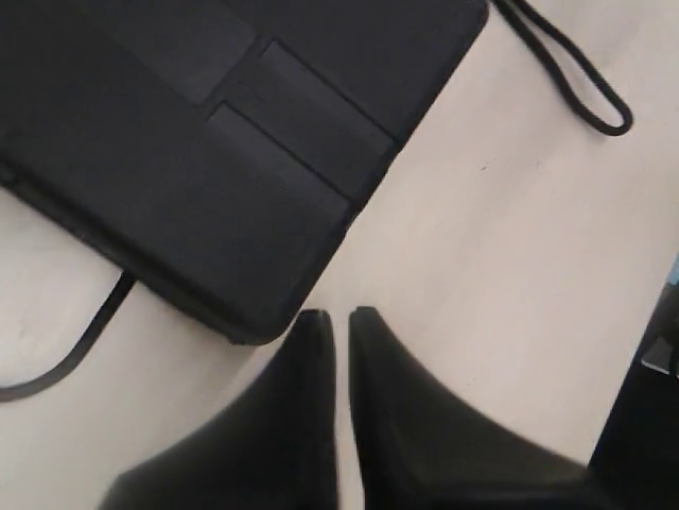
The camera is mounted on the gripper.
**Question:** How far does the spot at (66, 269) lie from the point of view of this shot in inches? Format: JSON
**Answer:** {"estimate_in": 9.5}

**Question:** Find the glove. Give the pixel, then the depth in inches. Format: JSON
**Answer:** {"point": null, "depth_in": null}

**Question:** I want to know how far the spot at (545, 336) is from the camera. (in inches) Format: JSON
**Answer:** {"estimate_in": 12.4}

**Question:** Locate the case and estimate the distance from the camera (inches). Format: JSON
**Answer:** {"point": [212, 137], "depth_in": 8.3}

